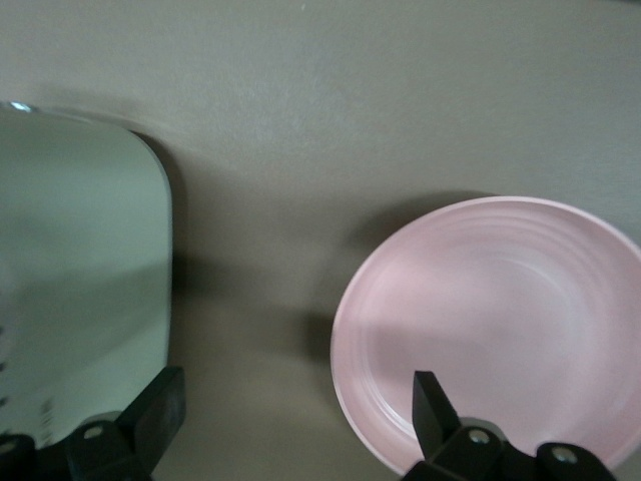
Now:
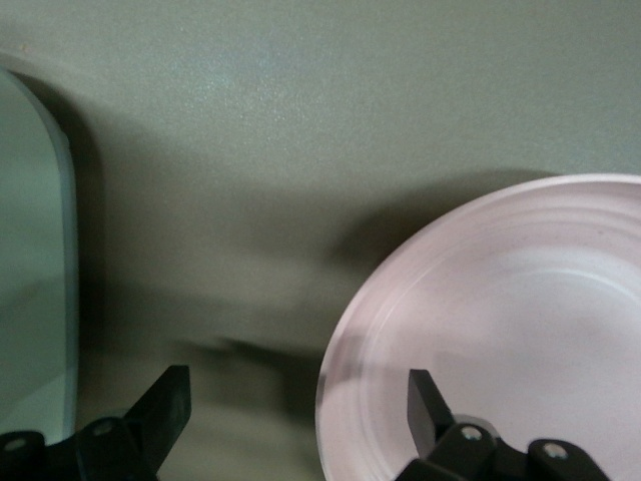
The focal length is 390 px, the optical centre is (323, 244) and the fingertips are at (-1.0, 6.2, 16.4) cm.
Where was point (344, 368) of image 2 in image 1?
[349, 326]
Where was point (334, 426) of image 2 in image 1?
[342, 365]
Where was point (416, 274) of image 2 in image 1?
[400, 262]
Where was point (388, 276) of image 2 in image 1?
[377, 263]
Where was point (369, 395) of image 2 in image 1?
[367, 341]
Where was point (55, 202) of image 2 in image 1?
[159, 216]
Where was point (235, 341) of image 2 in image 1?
[276, 303]
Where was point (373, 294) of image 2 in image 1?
[367, 275]
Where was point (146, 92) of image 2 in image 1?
[217, 142]
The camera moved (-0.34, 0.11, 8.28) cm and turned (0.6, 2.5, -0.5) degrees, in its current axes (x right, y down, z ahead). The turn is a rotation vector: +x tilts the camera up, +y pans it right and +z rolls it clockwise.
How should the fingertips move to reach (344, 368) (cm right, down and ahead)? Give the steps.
Match in image 1: (349, 326)
Lens distortion: small
Without the rotation = (349, 326) rotated by (-0.6, -2.5, 0.5) degrees = (331, 330)
Parallax in y = 330 - 368 = -38 px
Pixels from centre = 330 - 244 = 86 px
Depth = (focal length · move down - pixels from centre · move ahead) / parallax = (390 · 0.11 - 86 · 8.28) / (-38) = (42.9 - 712.08) / (-38) = -669.18 / (-38) = 17.6 cm
Right of the camera = (x - centre x) · depth / focal length = (344 - 323) · 17.6 / 390 = 0.9 cm
Down from the camera = (y - centre y) · depth / focal length = (368 - 244) · 17.6 / 390 = 5.6 cm
Offset = (right, down, depth) - fingertips = (0.9, 5.6, 17.6) - (-1.0, 6.2, 16.4) = (1.9, -0.6, 1.2) cm
Between the fingers? maybe
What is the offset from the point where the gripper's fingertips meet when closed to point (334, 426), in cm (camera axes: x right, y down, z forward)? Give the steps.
Match in image 1: (342, 365)
Lens distortion: small
Without the rotation = (342, 365) rotated by (-0.6, -2.5, 0.5) degrees = (324, 369)
Parallax in y = 369 - 426 = -57 px
Pixels from centre = 369 - 244 = 125 px
Depth = (focal length · move down - pixels from centre · move ahead) / parallax = (390 · 0.11 - 125 · 8.28) / (-57) = (42.9 - 1035) / (-57) = -992.1 / (-57) = 17.4 cm
Right of the camera = (x - centre x) · depth / focal length = (334 - 323) · 17.4 / 390 = 0.5 cm
Down from the camera = (y - centre y) · depth / focal length = (426 - 244) · 17.4 / 390 = 8.1 cm
Offset = (right, down, depth) - fingertips = (0.5, 8.1, 17.4) - (-1.0, 6.2, 16.4) = (1.5, 1.9, 1.0) cm
Between the fingers? no
